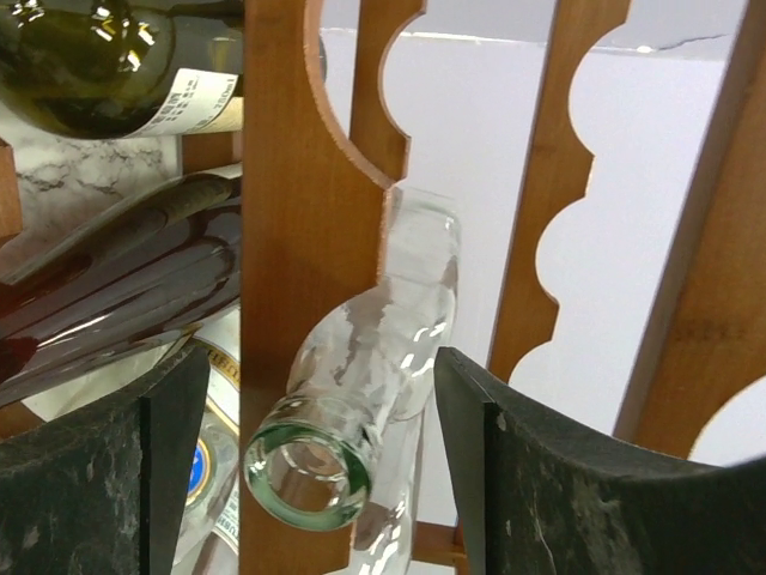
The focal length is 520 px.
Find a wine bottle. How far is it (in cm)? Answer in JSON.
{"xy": [121, 290], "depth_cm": 19.2}
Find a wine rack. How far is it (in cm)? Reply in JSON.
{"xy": [763, 218], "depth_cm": 11.5}
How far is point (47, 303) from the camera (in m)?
0.165
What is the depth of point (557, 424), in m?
0.089
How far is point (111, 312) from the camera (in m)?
0.187
